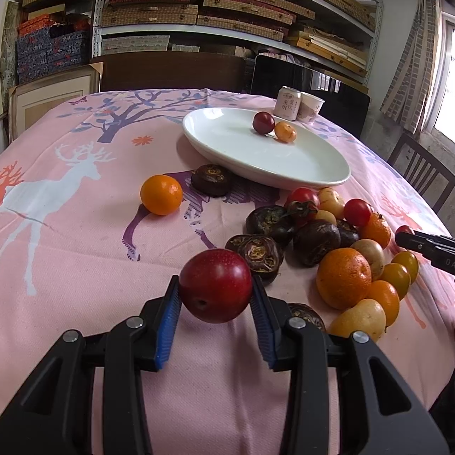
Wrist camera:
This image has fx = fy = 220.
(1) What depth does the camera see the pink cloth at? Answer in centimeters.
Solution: Around 14.2 cm
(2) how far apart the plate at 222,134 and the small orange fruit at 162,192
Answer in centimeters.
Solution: Around 20.1 cm
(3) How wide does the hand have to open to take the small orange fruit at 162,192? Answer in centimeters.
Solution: Around 3.7 cm
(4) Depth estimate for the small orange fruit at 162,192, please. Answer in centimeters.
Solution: Around 17.5 cm
